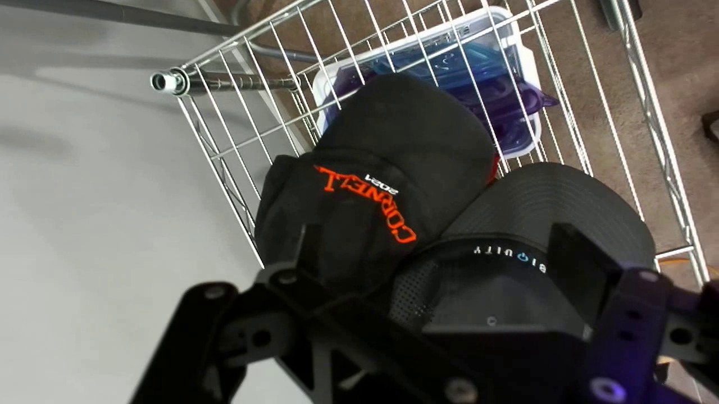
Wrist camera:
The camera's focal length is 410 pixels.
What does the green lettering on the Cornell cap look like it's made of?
The Cornell lettering is orange-red, not green.
camera to pixel <28, 110> distance pls
(in cm)
It's roughly 62.5 centimetres from the lens.
How much distance separates the camera from pixel <54, 71>? (in cm)
I'd say 69.6 centimetres.
How much larger is the depth of pixel <82, 296> than that of the black cap @ <371, 186>? (in cm)
Close to 21.6 centimetres.
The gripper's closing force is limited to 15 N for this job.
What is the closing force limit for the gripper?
15 N
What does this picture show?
A robot's dark gripper is over two black caps on a wire rack, with a clear plastic bin holding blue and purple items visible through the wires.
